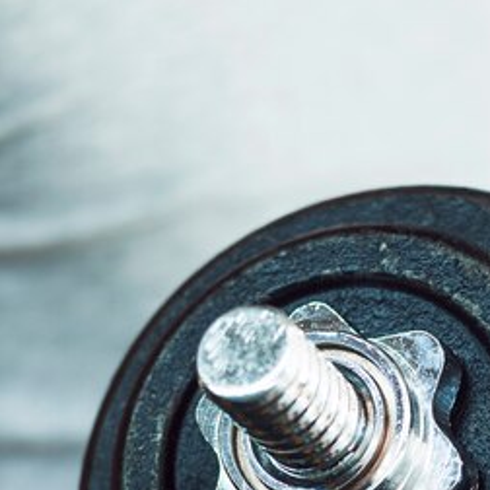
> How far into the scene is the threaded screw, counting from the camera in centimetres?
61.9 cm
> how wide is the threaded screw, more than 7.1 cm? (yes/no)
no
